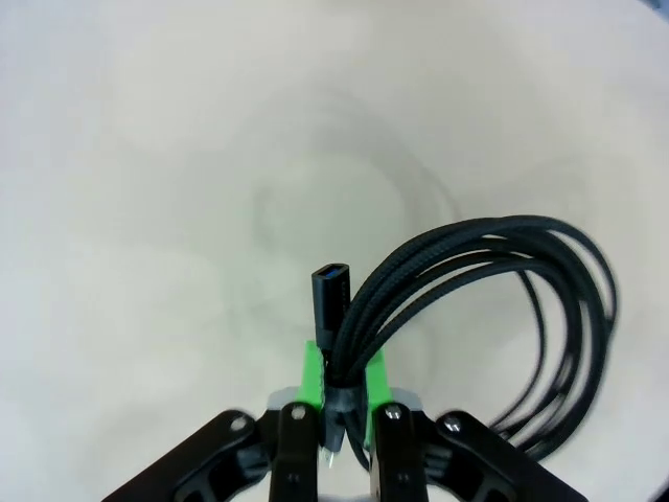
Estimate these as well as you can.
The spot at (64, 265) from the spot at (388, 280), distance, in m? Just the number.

0.203

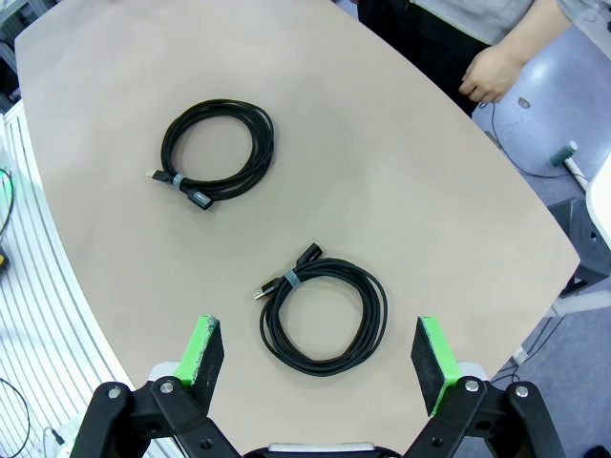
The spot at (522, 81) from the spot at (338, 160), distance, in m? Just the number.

1.810

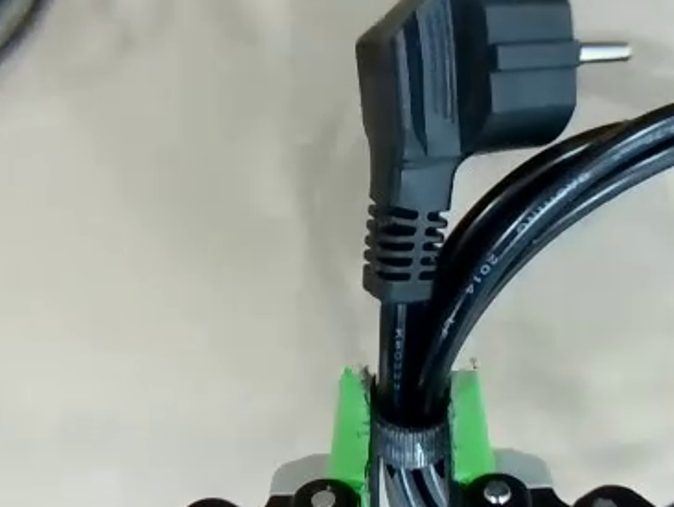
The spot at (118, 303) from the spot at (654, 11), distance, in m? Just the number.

0.179

